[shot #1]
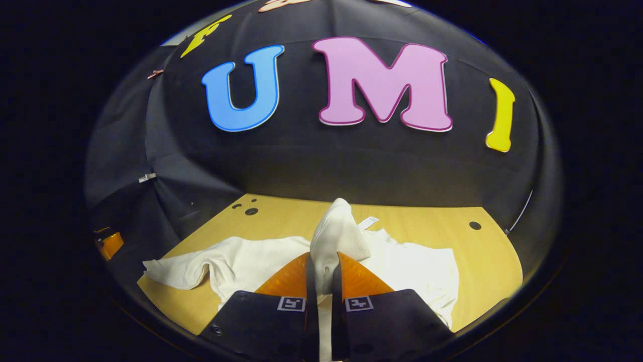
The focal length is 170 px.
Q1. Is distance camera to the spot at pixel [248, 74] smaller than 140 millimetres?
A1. nope

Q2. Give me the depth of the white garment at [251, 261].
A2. 336 millimetres

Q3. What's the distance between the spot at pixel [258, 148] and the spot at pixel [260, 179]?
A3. 139 millimetres

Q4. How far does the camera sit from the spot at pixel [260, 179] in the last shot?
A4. 567 millimetres

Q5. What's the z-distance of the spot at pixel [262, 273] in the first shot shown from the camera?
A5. 301 millimetres

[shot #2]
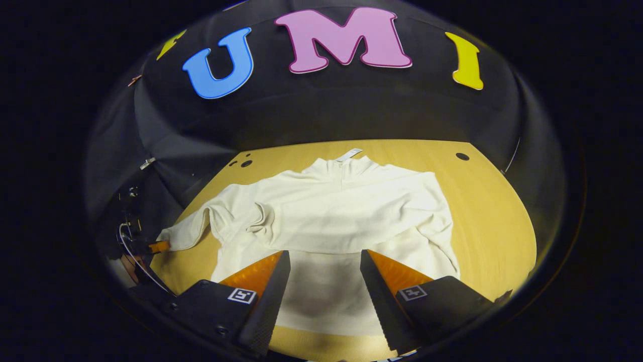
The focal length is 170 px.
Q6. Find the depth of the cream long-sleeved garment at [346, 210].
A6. 331 millimetres

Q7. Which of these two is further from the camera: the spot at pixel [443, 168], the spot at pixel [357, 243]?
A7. the spot at pixel [443, 168]

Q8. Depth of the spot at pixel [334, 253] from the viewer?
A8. 252 millimetres

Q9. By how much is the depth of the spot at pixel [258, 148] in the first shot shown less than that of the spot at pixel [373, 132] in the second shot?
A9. 80 millimetres

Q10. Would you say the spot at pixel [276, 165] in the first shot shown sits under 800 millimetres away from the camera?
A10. yep

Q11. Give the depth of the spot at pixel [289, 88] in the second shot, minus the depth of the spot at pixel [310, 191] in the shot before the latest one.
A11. -162 millimetres

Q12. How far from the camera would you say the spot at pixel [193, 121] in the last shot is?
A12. 443 millimetres

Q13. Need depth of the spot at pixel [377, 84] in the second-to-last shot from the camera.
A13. 306 millimetres

